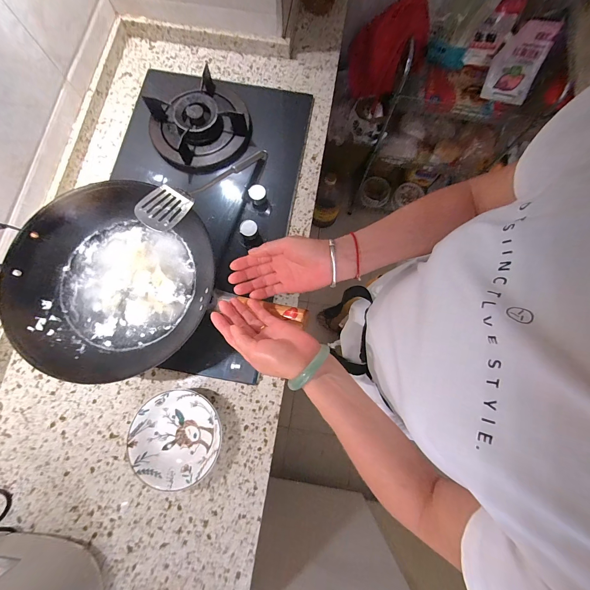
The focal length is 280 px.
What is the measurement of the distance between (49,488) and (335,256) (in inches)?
27.77

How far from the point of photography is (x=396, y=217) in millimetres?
381

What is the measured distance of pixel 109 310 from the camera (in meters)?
0.53

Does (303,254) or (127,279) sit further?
(127,279)

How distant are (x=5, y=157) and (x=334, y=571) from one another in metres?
1.15

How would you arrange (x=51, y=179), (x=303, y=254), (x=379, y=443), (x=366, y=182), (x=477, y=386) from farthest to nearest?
1. (x=366, y=182)
2. (x=51, y=179)
3. (x=303, y=254)
4. (x=379, y=443)
5. (x=477, y=386)

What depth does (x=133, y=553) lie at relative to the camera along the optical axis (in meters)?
0.54

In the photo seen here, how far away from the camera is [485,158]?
1.07 meters

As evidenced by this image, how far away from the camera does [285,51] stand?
0.76 metres

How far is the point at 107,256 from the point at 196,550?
58.3 cm

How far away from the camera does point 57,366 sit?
0.46 meters

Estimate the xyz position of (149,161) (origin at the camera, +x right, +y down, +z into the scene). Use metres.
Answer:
(-0.438, -0.403, 0.860)

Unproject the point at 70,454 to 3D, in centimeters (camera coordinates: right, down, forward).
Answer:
(-44.9, 31.8, 56.8)

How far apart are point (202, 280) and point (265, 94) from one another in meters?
0.57

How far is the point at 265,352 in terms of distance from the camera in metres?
0.34

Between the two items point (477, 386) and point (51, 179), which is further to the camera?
point (51, 179)

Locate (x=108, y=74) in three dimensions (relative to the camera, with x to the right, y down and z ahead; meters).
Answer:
(-0.477, -0.564, 0.731)

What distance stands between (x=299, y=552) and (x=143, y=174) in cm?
113.9

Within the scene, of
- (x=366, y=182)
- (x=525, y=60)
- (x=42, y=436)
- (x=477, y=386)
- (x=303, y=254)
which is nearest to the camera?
(x=477, y=386)

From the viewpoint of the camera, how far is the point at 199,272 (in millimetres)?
540

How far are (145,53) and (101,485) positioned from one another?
1.05 metres

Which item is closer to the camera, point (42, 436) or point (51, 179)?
point (42, 436)

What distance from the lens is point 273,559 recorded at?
2.272 ft
